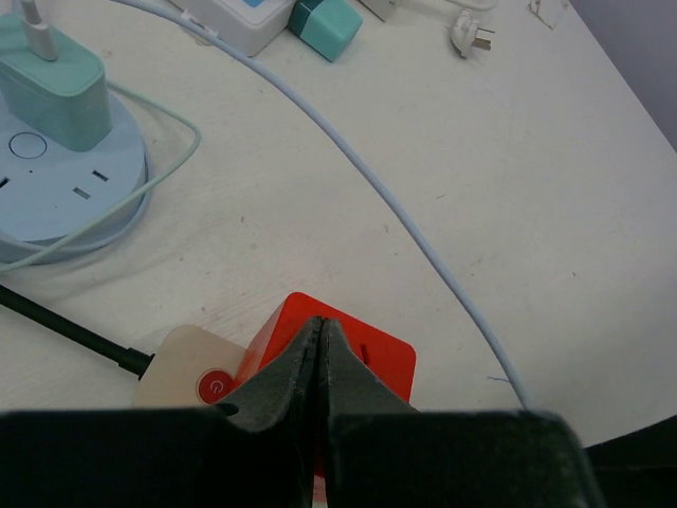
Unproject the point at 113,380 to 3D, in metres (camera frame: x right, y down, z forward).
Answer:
(-0.112, 0.059, 0.197)

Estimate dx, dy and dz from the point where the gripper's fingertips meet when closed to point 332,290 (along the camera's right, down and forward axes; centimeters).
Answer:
(0.0, -0.4, 11.1)

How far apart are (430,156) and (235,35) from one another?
0.17 meters

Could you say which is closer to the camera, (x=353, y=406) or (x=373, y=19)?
(x=353, y=406)

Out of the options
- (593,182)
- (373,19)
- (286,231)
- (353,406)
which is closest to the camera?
(353,406)

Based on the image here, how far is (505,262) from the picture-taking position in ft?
1.08

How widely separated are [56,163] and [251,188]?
10.3cm

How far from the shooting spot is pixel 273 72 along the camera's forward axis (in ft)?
1.00

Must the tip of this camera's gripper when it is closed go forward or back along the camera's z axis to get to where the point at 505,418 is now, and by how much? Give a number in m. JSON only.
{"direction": "back", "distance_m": 0.114}

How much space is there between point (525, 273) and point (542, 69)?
0.27 metres

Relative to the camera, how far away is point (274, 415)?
7.1 cm

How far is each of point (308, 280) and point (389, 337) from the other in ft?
0.35

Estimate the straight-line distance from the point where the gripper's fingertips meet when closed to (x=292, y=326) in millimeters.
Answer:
11

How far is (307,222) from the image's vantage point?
0.27 metres

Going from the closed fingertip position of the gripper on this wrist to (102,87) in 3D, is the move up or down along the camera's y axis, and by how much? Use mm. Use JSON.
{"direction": "up", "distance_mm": 99}

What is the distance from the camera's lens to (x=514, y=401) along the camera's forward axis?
284 millimetres

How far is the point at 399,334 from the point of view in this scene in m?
0.27

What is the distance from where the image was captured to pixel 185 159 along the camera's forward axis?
24.9cm

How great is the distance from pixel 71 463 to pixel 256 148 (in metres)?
0.26

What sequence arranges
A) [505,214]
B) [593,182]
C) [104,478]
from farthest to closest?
1. [593,182]
2. [505,214]
3. [104,478]

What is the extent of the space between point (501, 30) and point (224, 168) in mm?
374

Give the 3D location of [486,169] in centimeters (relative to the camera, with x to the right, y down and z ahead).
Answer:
(12.3, -7.6, 35.9)

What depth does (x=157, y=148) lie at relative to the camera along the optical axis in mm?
247

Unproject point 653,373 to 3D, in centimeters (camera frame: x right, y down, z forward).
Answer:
(26.5, 10.0, 35.1)

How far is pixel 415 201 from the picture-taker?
31.3 centimetres

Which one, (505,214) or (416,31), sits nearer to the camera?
(505,214)

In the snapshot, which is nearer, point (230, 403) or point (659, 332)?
point (230, 403)
